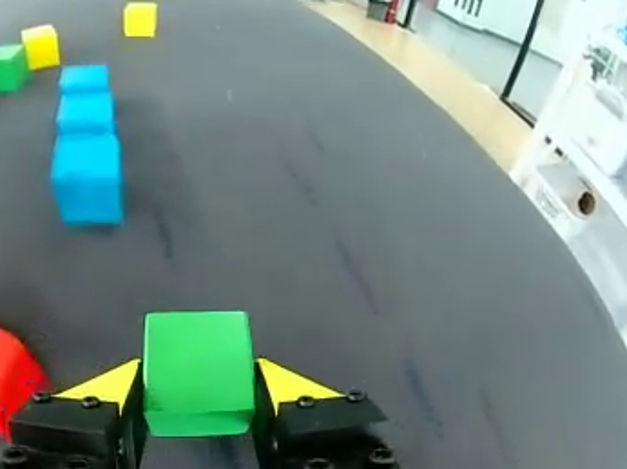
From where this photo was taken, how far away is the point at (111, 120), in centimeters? 17.0 cm
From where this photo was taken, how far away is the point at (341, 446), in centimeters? 6.9 cm
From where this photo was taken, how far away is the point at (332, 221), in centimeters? 20.5 cm
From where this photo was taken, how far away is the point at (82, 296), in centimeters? 13.3 cm
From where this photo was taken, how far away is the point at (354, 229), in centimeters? 20.6 cm
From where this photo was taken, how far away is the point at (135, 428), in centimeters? 7.5 cm
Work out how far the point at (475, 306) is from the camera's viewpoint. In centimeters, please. 19.4 cm
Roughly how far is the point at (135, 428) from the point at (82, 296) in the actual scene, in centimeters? 8.0 cm
